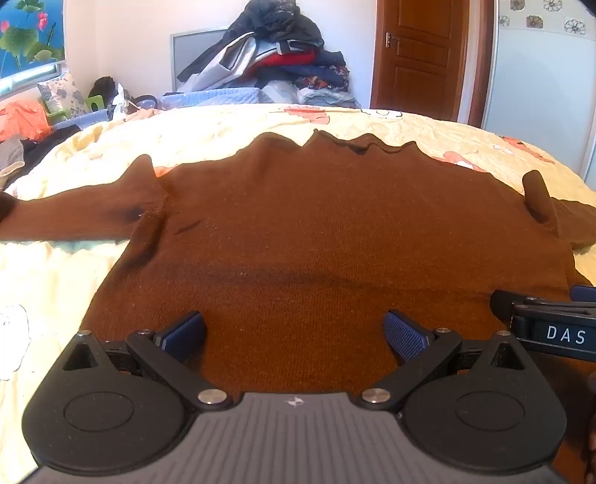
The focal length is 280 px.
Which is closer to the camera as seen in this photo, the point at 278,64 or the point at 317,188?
the point at 317,188

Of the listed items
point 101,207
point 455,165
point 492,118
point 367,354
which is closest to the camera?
point 367,354

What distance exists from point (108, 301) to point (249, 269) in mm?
91

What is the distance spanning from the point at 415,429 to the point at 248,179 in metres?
0.242

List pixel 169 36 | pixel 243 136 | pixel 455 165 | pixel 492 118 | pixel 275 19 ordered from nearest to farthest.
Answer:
pixel 455 165 → pixel 243 136 → pixel 492 118 → pixel 275 19 → pixel 169 36

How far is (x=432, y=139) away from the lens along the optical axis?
0.431 meters

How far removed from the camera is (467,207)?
0.222 meters

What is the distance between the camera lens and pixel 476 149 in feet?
1.386

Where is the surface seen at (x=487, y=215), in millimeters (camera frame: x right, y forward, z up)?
(177, 213, 30)

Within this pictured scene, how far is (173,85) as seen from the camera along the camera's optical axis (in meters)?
2.020

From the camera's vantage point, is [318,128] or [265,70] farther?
[265,70]

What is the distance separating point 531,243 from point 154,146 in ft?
1.634

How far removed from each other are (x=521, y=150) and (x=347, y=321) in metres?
0.688

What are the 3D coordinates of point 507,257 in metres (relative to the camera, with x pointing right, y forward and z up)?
(0.170, 0.176, -0.007)

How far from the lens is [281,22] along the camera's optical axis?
1.416 meters

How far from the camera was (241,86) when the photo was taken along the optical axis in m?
1.591

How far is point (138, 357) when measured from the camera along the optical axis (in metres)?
0.074

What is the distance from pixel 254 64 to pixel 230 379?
1899 millimetres

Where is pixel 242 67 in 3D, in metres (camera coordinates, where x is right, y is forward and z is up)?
(-0.333, 1.448, 1.130)

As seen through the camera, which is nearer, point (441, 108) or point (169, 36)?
point (169, 36)

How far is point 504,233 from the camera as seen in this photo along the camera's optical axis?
19.7 centimetres

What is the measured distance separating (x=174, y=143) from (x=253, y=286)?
1.068 feet

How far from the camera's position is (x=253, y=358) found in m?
0.123
